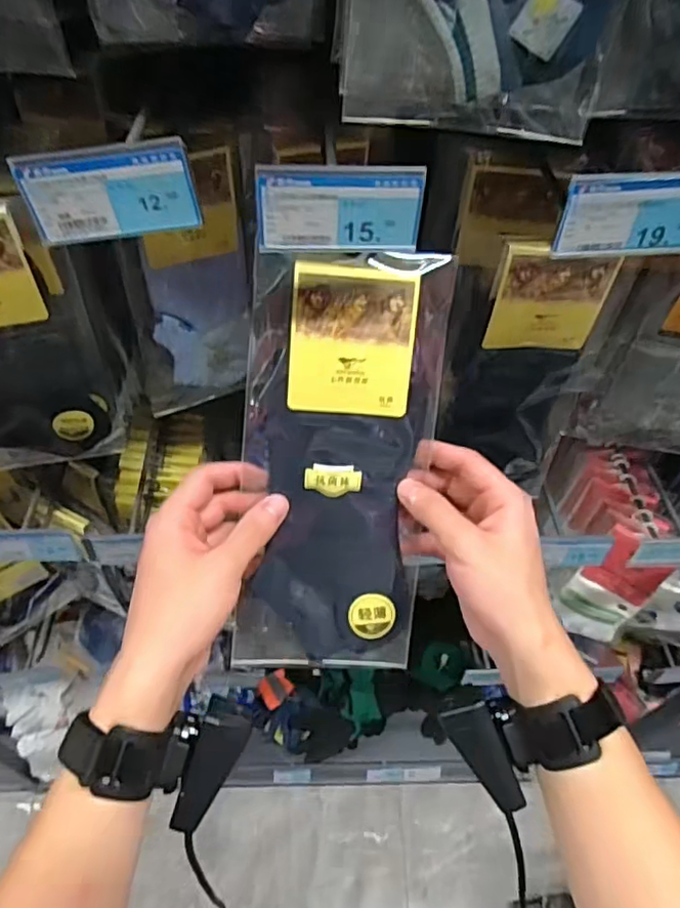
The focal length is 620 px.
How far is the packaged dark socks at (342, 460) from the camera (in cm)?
40.5
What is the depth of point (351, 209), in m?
0.306
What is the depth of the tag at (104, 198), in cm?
30.3
